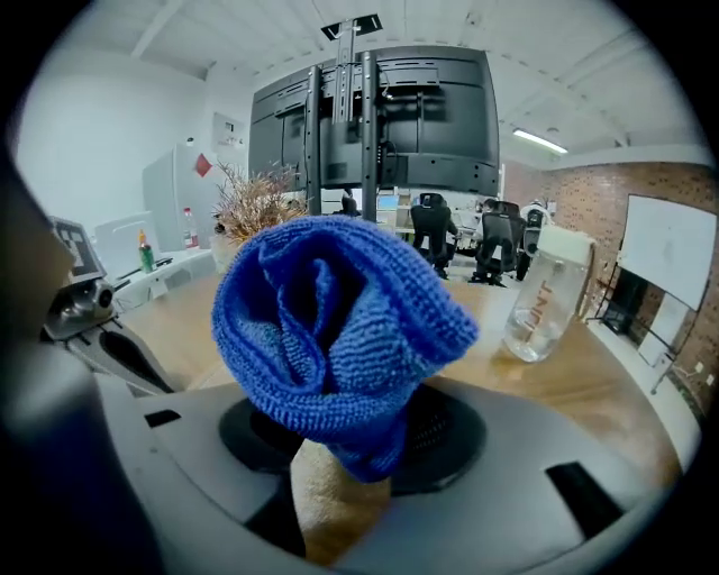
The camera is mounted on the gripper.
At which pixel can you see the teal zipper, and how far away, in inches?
Teal zipper not found
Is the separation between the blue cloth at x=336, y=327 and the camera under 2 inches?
No
